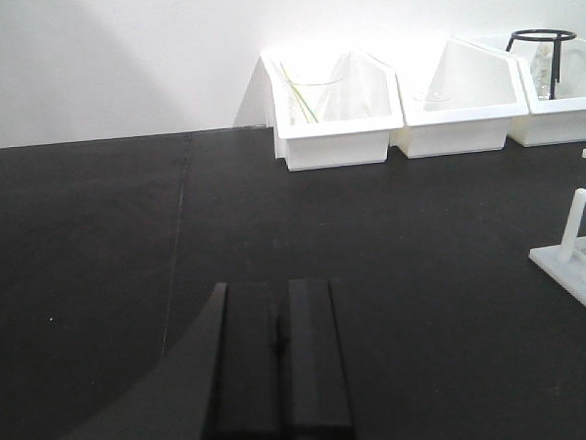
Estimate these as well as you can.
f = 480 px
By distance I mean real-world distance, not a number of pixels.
### I'm wondering how far point 189,35 is from point 351,305.
0.528 m

### I'm wondering how far point 351,303 is from point 159,65.
0.532 m

### I'm wondering how far point 73,290 is from point 170,251.
0.094 m

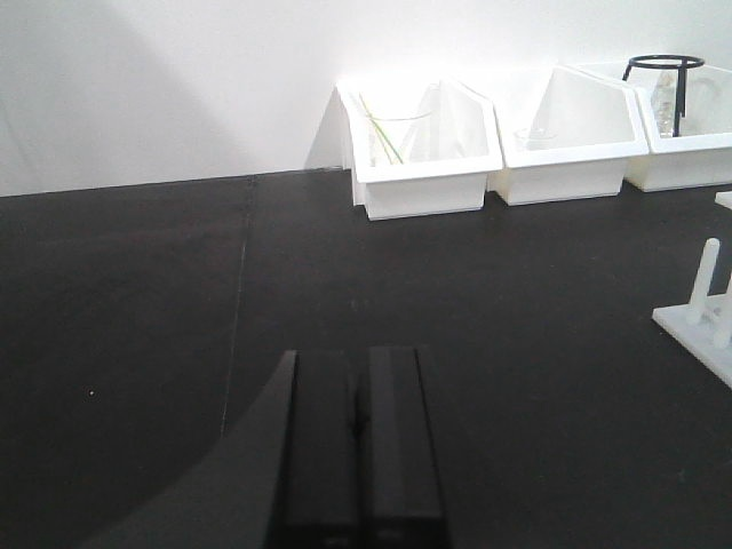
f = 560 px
### I'm wondering how far point 553,118 is from point 440,247.
0.339 m

### I'm wondering how far point 358,80 is from point 638,28.
0.395 m

### I'm wondering how far point 184,484 is from point 715,141.
0.697 m

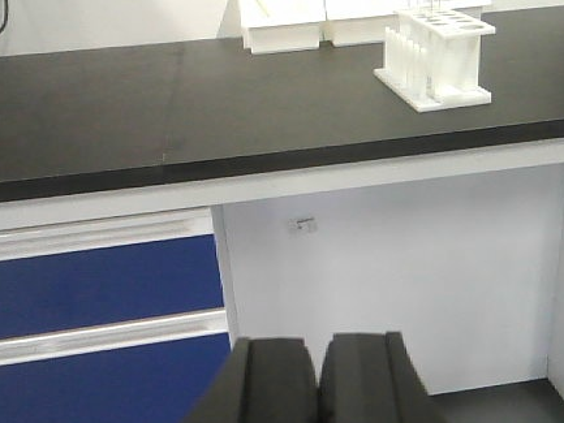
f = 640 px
### I'm wondering how far point 231,154 is from point 82,352.
0.328 m

### I'm wondering how far point 338,93 is from point 401,103.
0.110 m

### I'm wondering how far point 331,112 is from point 224,30.
0.638 m

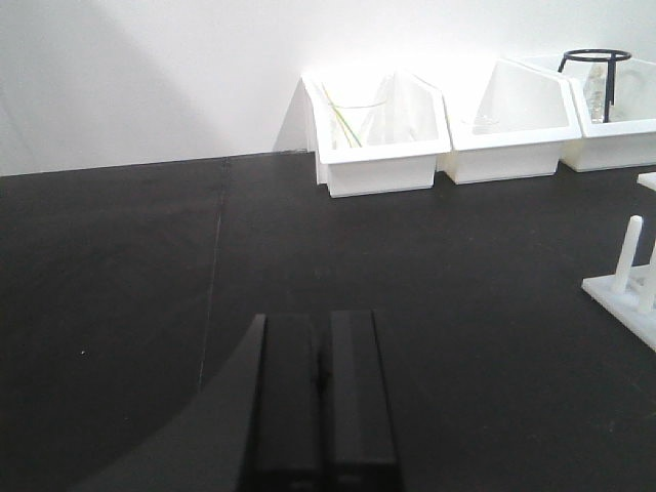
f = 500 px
### I'm wondering how far point 399,457 is from point 619,403.
0.317 m

### I'm wondering how far point 450,214 is from point 33,437.
0.438 m

### I'm wondering how far point 76,255 is from point 549,56.
0.731 m

